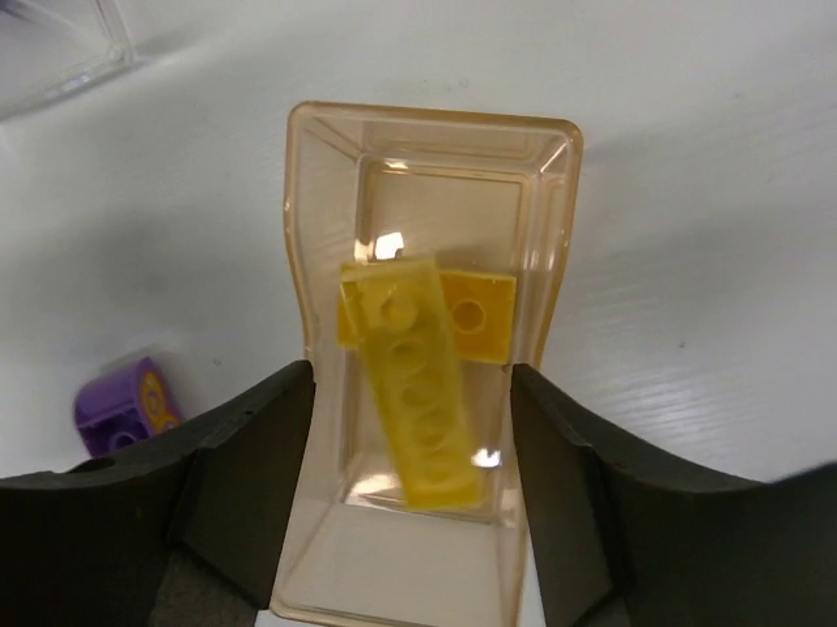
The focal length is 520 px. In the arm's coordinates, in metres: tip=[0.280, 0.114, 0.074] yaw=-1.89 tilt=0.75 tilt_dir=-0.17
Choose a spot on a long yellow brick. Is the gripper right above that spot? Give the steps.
Long yellow brick: pixel (412, 379)
Where the gripper would land: (421, 359)
Gap right in the picture: about -0.003 m
Gap up in the picture: about -0.006 m
Picture right, in the arm's axes = (cos(yaw), sin(yaw)) = (cos(-1.89), sin(-1.89)) = (-0.314, -0.949)
Picture up, in the arm's axes = (-sin(yaw), cos(yaw)) = (0.949, -0.314)
Move = gap right * picture right + gap up * picture up = -0.003 * (-0.314, -0.949) + (-0.006) * (0.949, -0.314) = (-0.005, 0.005) m
Target = tip + move = (0.280, 0.114) + (-0.005, 0.005) = (0.275, 0.119) m
Distance to move = sqrt((-0.005)^2 + 0.005^2) = 0.007 m
Lined up (within 0.02 m)? 0.007 < 0.02, so yes
